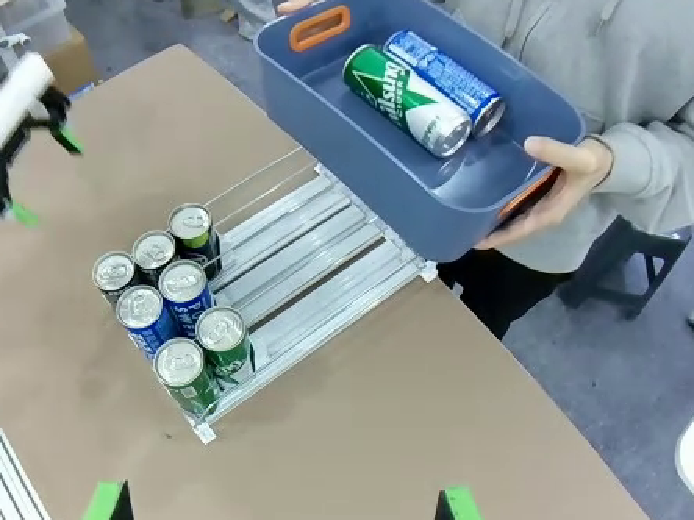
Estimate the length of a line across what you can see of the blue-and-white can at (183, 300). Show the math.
Real span ≈ 4.7 cm
Edge pixels: (169, 308), (208, 288)
Apparent span = √((208 - 169)² + (308 - 288)²) = 44 px
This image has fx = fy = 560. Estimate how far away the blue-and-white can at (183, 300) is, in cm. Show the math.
Depth = focal length × real span / apparent span = 560 × 4.7 / 44 = 59.8 cm
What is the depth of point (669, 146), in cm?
42.5
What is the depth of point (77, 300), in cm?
75.9
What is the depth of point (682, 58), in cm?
37.9
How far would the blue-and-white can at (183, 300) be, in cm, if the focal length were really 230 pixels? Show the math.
Depth = focal length × real span / apparent span = 230 × 4.7 / 44 = 24.6 cm
